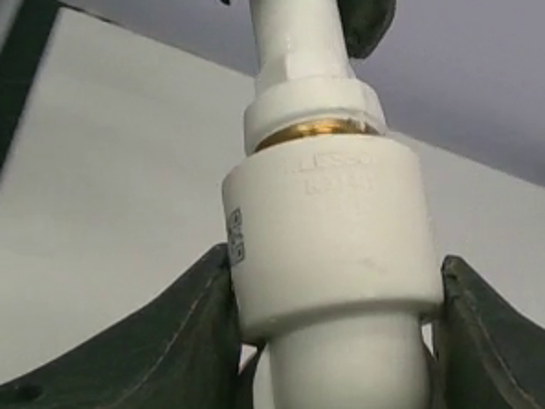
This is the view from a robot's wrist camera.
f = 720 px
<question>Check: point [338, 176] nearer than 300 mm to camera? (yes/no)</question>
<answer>Yes</answer>
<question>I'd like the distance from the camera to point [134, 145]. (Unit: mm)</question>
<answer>632</answer>
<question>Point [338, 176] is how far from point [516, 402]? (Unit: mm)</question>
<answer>55</answer>
